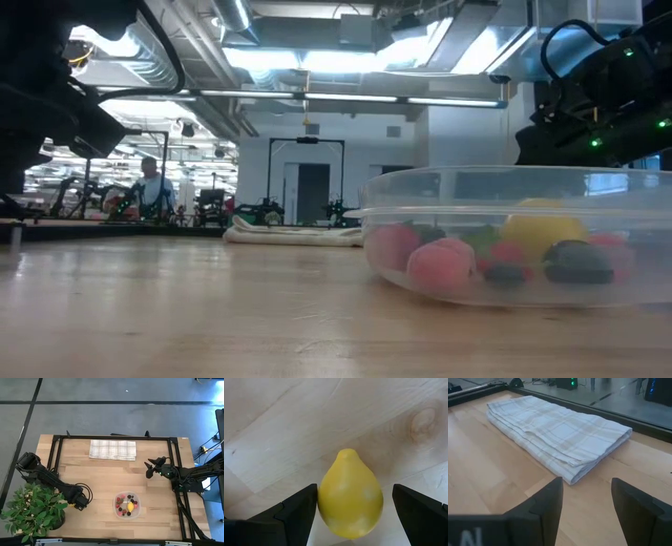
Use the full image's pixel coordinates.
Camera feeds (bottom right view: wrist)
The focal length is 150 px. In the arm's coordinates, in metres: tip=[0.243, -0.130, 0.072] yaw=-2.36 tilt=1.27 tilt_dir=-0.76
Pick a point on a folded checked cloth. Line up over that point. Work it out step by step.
Folded checked cloth: pixel (560, 433)
Where the gripper would land: (592, 541)
Offset right in the image: about -0.040 m
Offset up in the image: about 0.188 m
Image right, in the arm's axes = (cos(yaw), sin(yaw)) = (cos(-2.36), sin(-2.36)) = (-0.710, -0.704)
Image up, in the arm's axes = (-sin(yaw), cos(yaw)) = (0.704, -0.710)
Move = offset right * image right + offset up * image up = -0.040 * (-0.710, -0.704) + 0.188 * (0.704, -0.710) = (0.161, -0.105) m
Target = tip + move = (0.243, -0.130) + (0.161, -0.105) = (0.404, -0.235) m
Length of the move = sqrt(0.161^2 + (-0.105)^2) = 0.192 m
Lined up already (within 0.02 m)? 0.192 >= 0.02, so no
